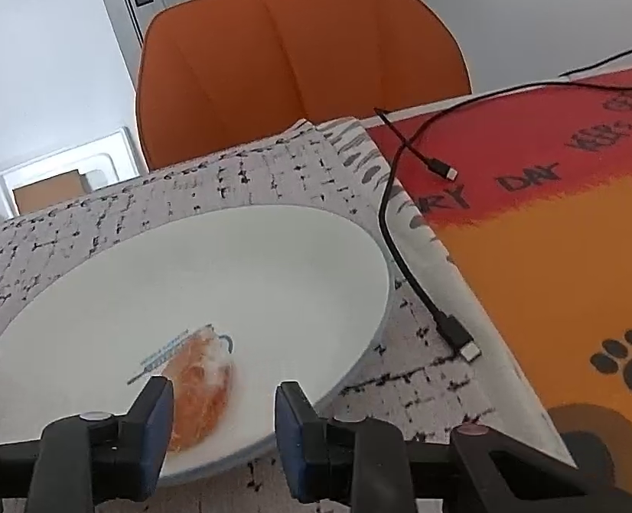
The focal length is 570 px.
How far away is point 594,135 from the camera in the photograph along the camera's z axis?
433 mm

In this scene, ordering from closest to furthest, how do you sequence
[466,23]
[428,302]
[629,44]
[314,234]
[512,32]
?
[428,302]
[314,234]
[629,44]
[512,32]
[466,23]

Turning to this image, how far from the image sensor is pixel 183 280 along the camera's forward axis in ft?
1.083

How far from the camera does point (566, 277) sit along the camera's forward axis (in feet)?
0.954

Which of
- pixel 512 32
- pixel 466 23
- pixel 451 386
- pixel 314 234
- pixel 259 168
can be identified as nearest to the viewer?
pixel 451 386

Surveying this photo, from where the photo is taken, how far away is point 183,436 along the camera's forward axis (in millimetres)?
224

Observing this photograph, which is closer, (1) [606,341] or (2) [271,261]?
(1) [606,341]

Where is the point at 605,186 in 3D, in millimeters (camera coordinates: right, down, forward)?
(204, -48, 361)

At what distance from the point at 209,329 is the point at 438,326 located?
0.391 feet

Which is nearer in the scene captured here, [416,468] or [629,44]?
[416,468]

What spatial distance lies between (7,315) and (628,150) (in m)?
0.488

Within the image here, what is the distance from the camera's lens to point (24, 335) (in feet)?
0.922

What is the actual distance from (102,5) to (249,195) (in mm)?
1409

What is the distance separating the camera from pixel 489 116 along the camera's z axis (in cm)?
51.4

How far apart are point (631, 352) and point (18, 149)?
1857 millimetres

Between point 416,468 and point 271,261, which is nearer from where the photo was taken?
point 416,468

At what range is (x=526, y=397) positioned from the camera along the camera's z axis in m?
0.211

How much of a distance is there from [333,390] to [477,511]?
0.126 m

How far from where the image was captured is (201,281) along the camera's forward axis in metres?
0.328

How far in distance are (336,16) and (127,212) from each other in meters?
0.506

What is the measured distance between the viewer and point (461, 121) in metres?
0.516

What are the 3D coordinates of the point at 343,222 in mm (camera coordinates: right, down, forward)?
(14, -18, 299)

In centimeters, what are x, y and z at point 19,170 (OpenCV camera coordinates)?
(-96.4, -28.7, 167.9)
